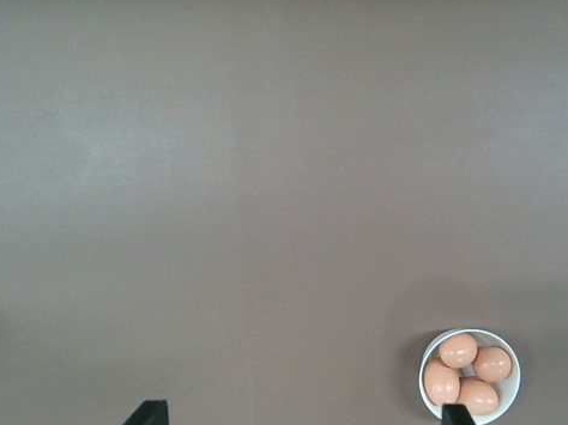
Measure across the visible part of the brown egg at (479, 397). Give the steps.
Real size: about 4.3 cm
Endpoints: (459, 393), (497, 401)
Size in the image = sqrt((497 - 459)^2 + (401 - 393)^2) = 39 px
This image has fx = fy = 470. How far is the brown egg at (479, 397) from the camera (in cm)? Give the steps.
Distance from the camera = focal length * real size / size in the image = 470 * 4.3 / 39 = 51.8 cm
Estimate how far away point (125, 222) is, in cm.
56.0
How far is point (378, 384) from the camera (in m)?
0.58
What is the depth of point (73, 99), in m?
0.54
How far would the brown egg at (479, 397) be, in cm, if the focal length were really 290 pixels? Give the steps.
Distance from the camera = focal length * real size / size in the image = 290 * 4.3 / 39 = 32.0 cm
